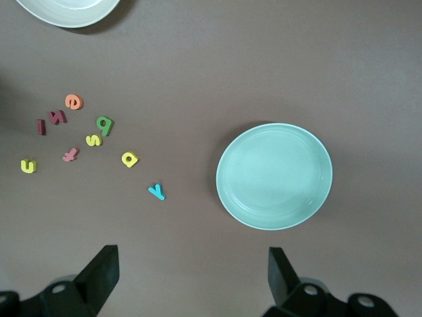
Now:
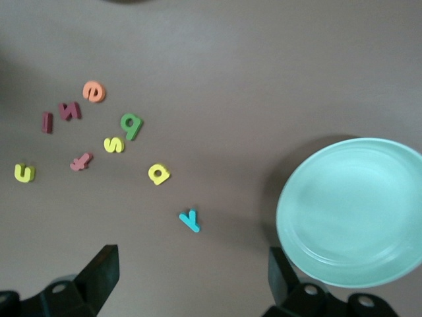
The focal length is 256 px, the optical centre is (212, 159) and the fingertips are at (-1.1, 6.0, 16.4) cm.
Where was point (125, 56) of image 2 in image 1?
[93, 73]
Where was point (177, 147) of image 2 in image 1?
[141, 138]
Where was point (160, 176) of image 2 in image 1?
[131, 160]
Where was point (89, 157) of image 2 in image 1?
[76, 151]
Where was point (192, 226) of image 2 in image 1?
[159, 196]
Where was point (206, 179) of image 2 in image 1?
[165, 160]
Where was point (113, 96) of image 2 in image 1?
[88, 104]
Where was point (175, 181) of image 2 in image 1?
[142, 164]
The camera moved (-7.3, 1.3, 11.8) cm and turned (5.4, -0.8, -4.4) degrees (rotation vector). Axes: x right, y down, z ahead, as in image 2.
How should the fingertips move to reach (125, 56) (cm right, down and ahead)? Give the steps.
In image 1: (93, 73)
Lens distortion: small
With the camera's turn undone = (93, 73) rotated by (-5.4, 0.8, 4.4) degrees = (106, 91)
Disparity in y = 91 − 56 = 35 px
Pixels from centre = 91 − 159 = -68 px
Depth = (focal length × move down − pixels from centre × move ahead) ÷ disparity = (256 × 1.3 − (-68) × 11.8) ÷ 35 = (332.8 − (-802.4)) ÷ 35 = 1135.2 ÷ 35 = 32.4 cm
Right of the camera = (x − centre x) × depth ÷ focal length = (125 − 212) × 32.4 ÷ 256 = -11.0 cm
Down from the camera = (y − centre y) × depth ÷ focal length = (56 − 159) × 32.4 ÷ 256 = -13.0 cm
From the fingertips = (right, down, depth) − fingertips = (-11.0, -13.0, 32.4) − (-1.1, 6.0, 16.4) = (-9.9, -19.0, 16.0) cm
Between the fingers? no
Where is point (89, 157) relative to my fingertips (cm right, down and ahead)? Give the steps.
In image 1: (76, 151)
Lens distortion: small
With the camera's turn undone = (76, 151) rotated by (-5.4, 0.8, 4.4) degrees = (81, 165)
Disparity in x = 81 − 89 = -8 px, too small to triangulate
Estimated depth ≈ 34.7 cm
Right of the camera ≈ -16.9 cm
Down from the camera ≈ -0.3 cm
From the fingertips = (right, down, depth) − fingertips = (-16.9, -0.3, 34.7) − (-1.1, 6.0, 16.4) = (-15.8, -6.3, 18.3) cm
Between the fingers? no
